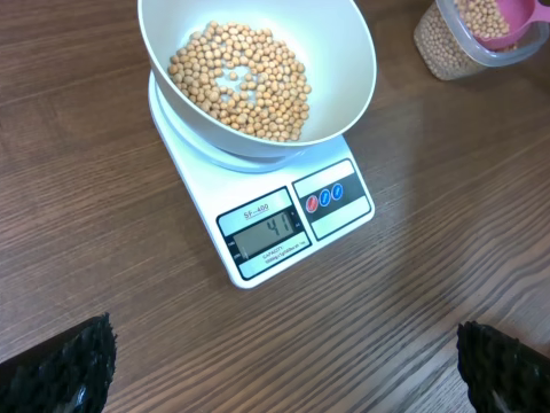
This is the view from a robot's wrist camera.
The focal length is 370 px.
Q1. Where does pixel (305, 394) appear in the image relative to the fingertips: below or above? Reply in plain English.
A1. In the image, pixel (305, 394) is below the fingertips.

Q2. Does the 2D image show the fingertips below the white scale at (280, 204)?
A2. Yes.

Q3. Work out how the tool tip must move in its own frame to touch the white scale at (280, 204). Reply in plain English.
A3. In the end effector's own frame, reaching the white scale at (280, 204) takes a move of 12 mm left, 61 mm down and 207 mm forward.

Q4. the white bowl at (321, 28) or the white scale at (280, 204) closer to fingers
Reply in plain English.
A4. Of the white bowl at (321, 28) and the white scale at (280, 204), the fingers are closer to the white scale.

